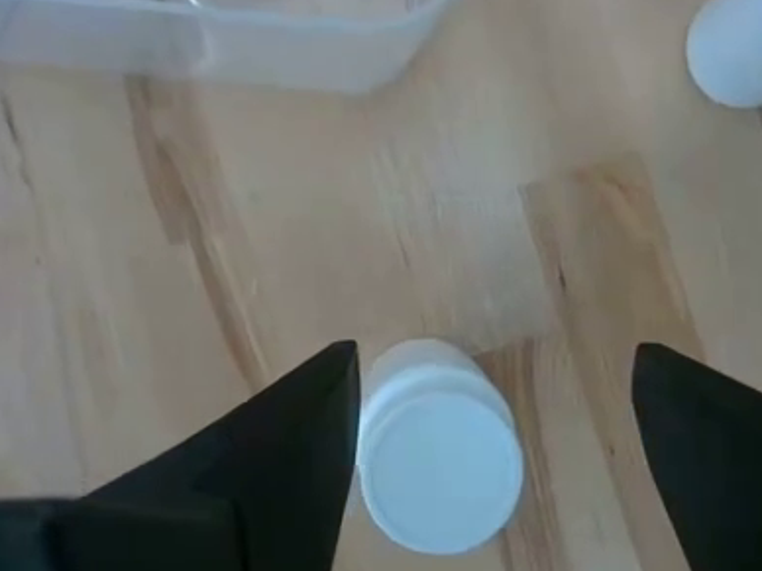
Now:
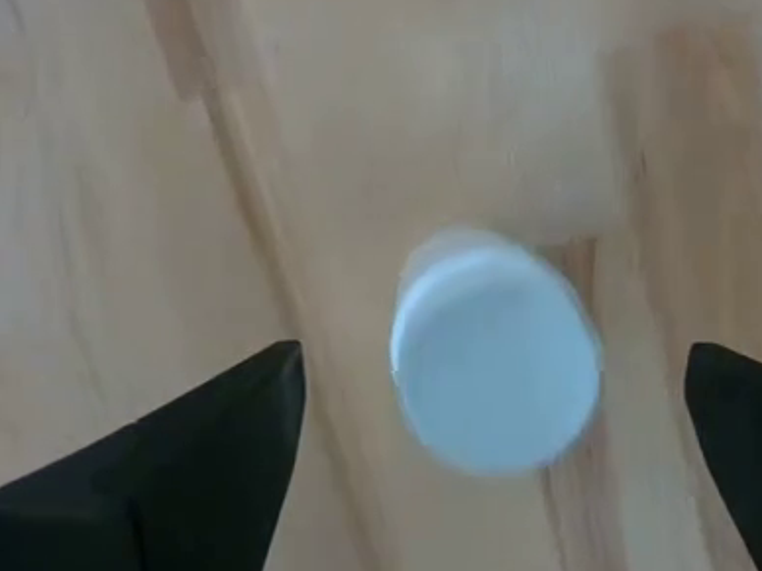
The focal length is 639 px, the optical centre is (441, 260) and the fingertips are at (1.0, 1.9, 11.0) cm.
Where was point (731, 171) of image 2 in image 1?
[639, 280]
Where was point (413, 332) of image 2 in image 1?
[376, 433]
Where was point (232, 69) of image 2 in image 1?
[215, 217]
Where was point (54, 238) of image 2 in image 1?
[60, 371]
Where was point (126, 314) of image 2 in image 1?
[124, 435]
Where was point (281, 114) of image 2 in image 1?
[257, 251]
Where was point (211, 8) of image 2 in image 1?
[195, 168]
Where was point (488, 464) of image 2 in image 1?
[442, 548]
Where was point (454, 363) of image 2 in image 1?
[411, 459]
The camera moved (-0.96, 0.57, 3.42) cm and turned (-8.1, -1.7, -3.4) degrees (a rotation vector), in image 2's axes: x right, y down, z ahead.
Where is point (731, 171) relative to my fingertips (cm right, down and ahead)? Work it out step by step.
In image 1: (639, 280)
Lens distortion: small
With the camera's turn undone = (639, 280) rotated by (8.1, 1.7, 3.4) degrees = (662, 202)
Parallax in x = 662 - 731 = -69 px
Pixels from centre = 662 - 441 = 221 px
Depth = (focal length * move right - pixels from centre * move ahead) / parallax = (639 * (-0.96) - 221 * 3.42) / (-69) = (-613.44 - 755.82) / (-69) = -1369.26 / (-69) = 19.8 cm
Right of the camera = (x - centre x) * depth / focal length = (731 - 441) * 19.8 / 639 = 9.0 cm
Down from the camera = (y - centre y) * depth / focal length = (171 - 260) * 19.8 / 639 = -2.8 cm
Offset = (right, down, depth) - fingertips = (9.0, -2.8, 19.8) - (1.0, 1.9, 11.0) = (8.0, -4.7, 8.8) cm
Between the fingers? no
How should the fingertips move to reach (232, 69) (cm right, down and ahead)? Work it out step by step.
In image 1: (215, 217)
Lens distortion: small
With the camera's turn undone = (215, 217) rotated by (8.1, 1.7, 3.4) degrees = (237, 113)
Parallax in y = 113 - 69 = 44 px
Pixels from centre = 113 - 260 = -147 px
Depth = (focal length * move down - pixels from centre * move ahead) / parallax = (639 * 0.57 - (-147) * 3.42) / 44 = (364.23 - (-502.74)) / 44 = 866.97 / 44 = 19.7 cm
Right of the camera = (x - centre x) * depth / focal length = (232 - 441) * 19.7 / 639 = -6.4 cm
Down from the camera = (y - centre y) * depth / focal length = (69 - 260) * 19.7 / 639 = -5.9 cm
Offset = (right, down, depth) - fingertips = (-6.4, -5.9, 19.7) - (1.0, 1.9, 11.0) = (-7.4, -7.8, 8.7) cm
Between the fingers? no
